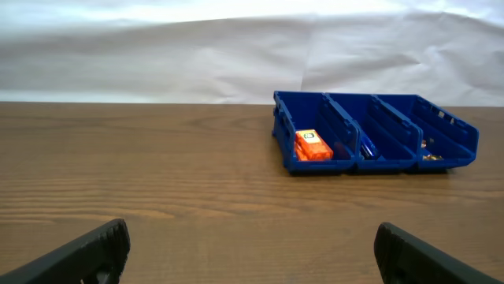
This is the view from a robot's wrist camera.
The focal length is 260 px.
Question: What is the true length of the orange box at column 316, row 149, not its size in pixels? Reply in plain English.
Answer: The overall length of the orange box at column 316, row 149 works out to 6 cm.

